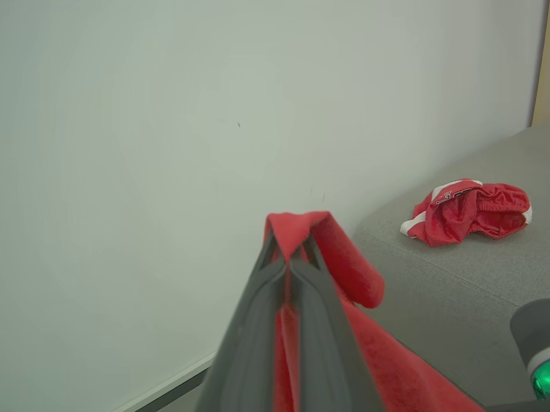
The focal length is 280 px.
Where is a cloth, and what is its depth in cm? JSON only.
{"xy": [467, 206], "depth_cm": 48.7}
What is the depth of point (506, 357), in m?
0.416
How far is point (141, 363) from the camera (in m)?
0.618
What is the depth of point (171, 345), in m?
0.648
